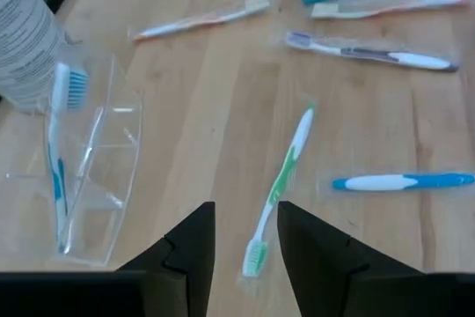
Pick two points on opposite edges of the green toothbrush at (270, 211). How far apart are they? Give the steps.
Actual size ≈ 17.0 cm
Edges: (248, 277), (304, 113)
Apparent size = √((304 − 248)² + (277 − 113)²) = 173 px
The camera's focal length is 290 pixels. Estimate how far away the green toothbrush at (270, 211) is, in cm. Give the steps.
Distance from the camera = focal length × actual size ÷ apparent size = 290 × 17.0 ÷ 173 = 28.5 cm
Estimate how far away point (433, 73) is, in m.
0.30
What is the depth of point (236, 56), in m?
0.35
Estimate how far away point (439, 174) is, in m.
0.25
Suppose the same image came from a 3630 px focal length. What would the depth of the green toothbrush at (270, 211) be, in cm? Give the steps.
Distance from the camera = focal length × actual size ÷ apparent size = 3630 × 17.0 ÷ 173 = 356.7 cm
